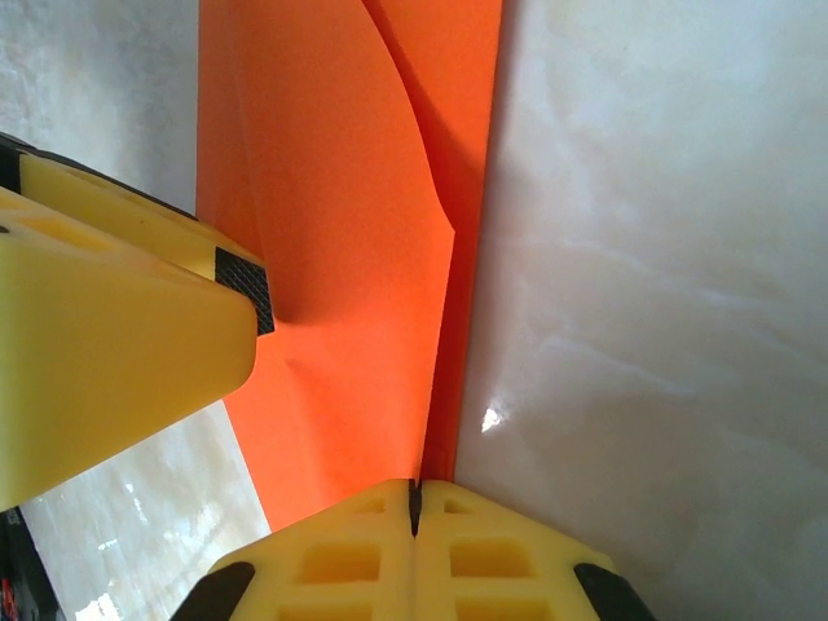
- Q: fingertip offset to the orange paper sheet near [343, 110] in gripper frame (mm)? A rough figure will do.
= 14 left, then 66 up, then 34 forward
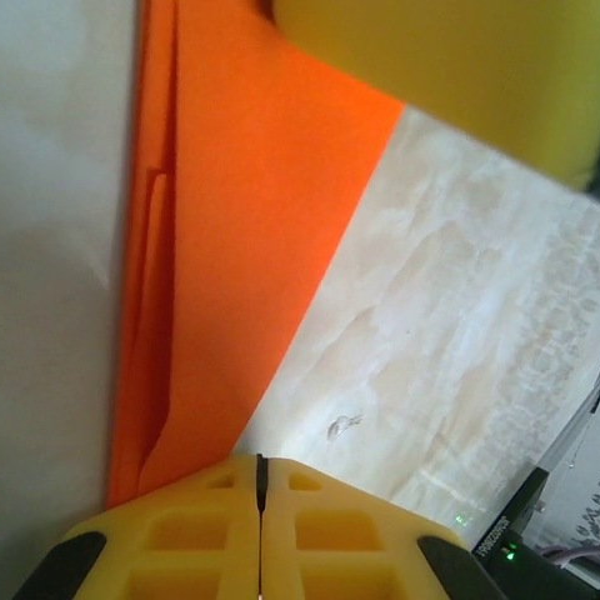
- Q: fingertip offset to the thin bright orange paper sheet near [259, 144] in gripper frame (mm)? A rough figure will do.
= 1 left, then 62 up, then 1 back
